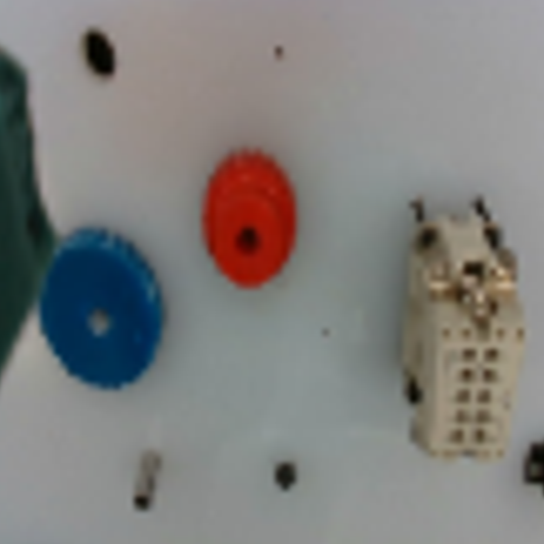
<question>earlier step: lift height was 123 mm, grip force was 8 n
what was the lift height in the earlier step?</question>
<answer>the lift height was 123 mm.</answer>
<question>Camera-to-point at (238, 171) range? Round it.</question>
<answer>Approx. 26 cm.</answer>
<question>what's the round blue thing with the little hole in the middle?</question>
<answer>a blue gear</answer>
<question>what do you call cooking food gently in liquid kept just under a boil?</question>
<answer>simmering</answer>
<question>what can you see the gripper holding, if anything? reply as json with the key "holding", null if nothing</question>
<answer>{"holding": null}</answer>
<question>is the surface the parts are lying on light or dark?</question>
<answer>the surface is light.</answer>
